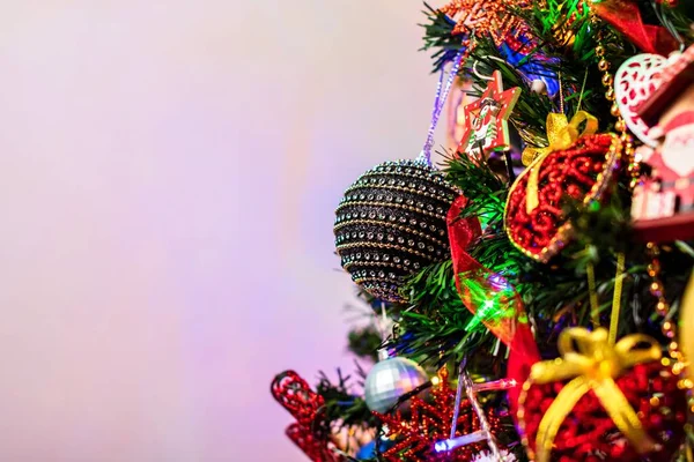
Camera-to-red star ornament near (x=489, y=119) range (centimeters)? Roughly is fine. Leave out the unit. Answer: 63
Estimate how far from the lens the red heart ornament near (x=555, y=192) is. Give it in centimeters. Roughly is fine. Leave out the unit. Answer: 56
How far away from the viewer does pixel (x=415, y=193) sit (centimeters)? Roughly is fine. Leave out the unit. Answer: 67
